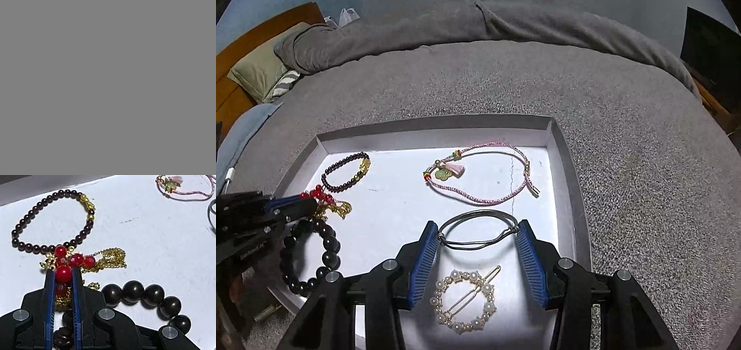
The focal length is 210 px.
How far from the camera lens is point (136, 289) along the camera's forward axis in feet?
0.439

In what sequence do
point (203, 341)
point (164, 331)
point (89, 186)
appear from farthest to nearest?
point (89, 186)
point (203, 341)
point (164, 331)

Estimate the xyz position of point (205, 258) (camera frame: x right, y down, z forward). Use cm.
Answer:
(8.6, 0.0, 16.8)

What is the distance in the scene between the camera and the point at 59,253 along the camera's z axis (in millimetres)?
137

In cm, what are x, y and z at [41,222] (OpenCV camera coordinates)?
(-5.2, -3.1, 15.3)

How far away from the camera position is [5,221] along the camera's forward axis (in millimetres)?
147

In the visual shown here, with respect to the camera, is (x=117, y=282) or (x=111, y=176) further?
(x=111, y=176)

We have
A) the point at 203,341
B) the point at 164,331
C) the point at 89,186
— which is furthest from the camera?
the point at 89,186

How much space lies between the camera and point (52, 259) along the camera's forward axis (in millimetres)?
138

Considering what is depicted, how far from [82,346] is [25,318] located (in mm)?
25

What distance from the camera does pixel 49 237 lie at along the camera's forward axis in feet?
0.491

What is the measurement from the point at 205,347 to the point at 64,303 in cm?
11.0

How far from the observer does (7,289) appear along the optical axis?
0.126 m

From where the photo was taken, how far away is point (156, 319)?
0.138 m

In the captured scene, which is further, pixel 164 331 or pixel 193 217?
pixel 193 217

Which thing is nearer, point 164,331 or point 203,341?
point 164,331

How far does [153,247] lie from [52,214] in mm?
86

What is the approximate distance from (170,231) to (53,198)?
105 mm

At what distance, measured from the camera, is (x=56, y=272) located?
0.114m

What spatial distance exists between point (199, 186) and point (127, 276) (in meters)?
0.144

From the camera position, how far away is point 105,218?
0.547 ft

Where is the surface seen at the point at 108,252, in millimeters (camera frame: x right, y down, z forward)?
(1, -7, 154)

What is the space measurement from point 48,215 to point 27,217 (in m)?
0.017
